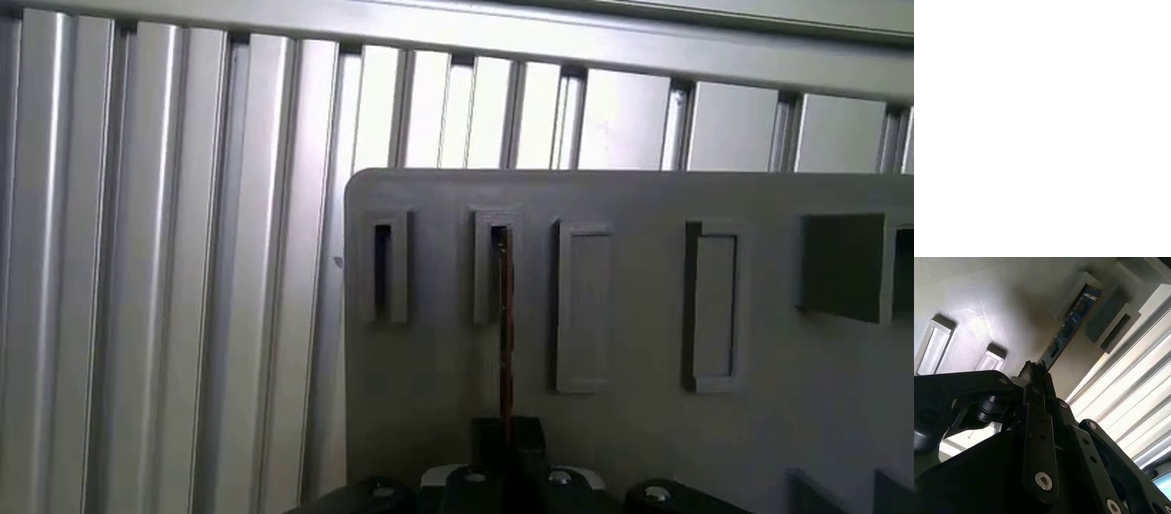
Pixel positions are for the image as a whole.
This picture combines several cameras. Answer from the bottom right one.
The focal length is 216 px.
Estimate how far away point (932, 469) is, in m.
0.06
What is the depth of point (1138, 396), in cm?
21.8
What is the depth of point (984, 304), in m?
0.17
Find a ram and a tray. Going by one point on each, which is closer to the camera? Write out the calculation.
Ram: pixel (1069, 327), depth ~ 14.0 cm
Tray: pixel (990, 306), depth ~ 16.7 cm
Comparison: 14.0 < 16.7
Closer: ram
